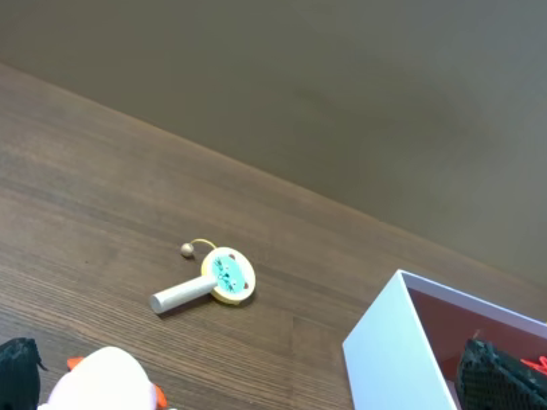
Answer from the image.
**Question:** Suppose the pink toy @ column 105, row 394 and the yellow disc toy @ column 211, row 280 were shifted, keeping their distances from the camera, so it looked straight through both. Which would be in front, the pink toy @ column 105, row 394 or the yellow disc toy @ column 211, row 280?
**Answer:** the pink toy

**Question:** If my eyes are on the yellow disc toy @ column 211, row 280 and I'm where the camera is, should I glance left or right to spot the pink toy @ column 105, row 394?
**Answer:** left

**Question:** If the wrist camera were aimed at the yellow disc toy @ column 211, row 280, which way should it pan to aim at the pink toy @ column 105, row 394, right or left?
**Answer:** left

